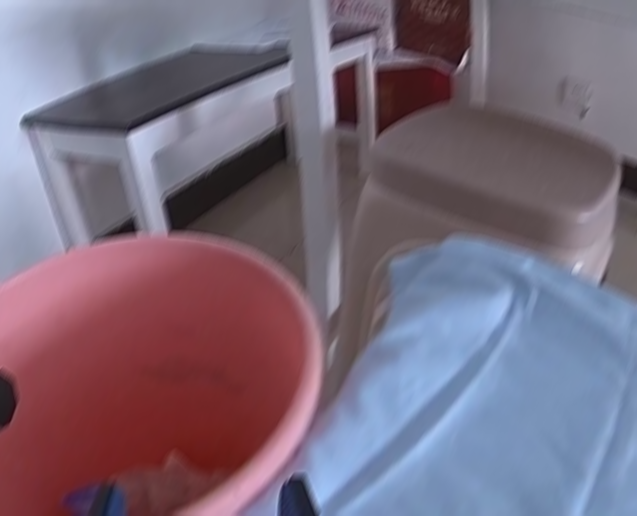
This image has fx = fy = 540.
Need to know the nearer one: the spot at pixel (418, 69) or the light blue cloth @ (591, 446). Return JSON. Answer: {"value": "light blue cloth @ (591, 446)"}
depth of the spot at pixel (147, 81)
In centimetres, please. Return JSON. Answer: {"value_cm": 100.2}
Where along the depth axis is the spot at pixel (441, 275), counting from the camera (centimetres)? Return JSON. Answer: {"value_cm": 34.2}
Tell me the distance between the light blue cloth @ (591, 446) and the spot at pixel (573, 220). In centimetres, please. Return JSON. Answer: {"value_cm": 29.0}
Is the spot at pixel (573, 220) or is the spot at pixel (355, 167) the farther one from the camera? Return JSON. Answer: {"value": "spot at pixel (355, 167)"}
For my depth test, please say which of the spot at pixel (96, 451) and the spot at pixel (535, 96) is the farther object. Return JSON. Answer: {"value": "spot at pixel (535, 96)"}
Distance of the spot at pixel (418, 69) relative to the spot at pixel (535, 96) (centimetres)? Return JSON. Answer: {"value_cm": 40.3}
